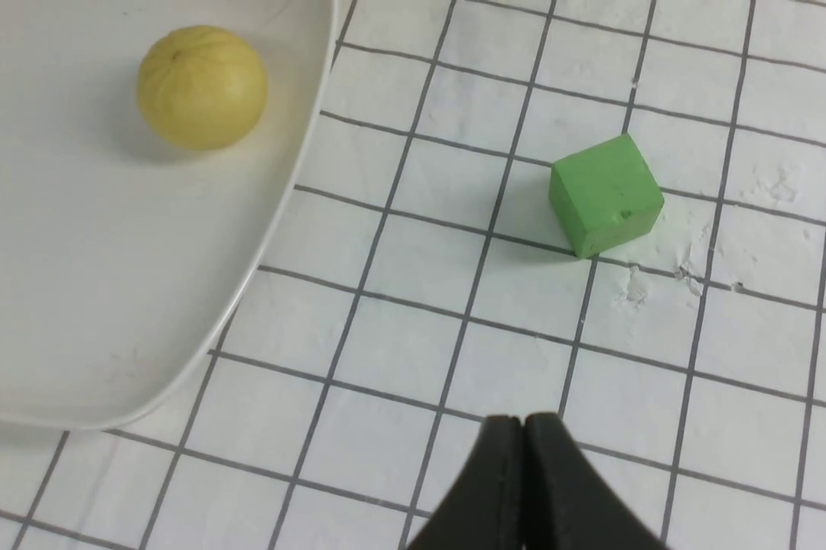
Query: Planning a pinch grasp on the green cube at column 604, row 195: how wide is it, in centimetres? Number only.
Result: 4.6
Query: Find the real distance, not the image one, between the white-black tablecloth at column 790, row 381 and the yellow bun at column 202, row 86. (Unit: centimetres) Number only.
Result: 27.3
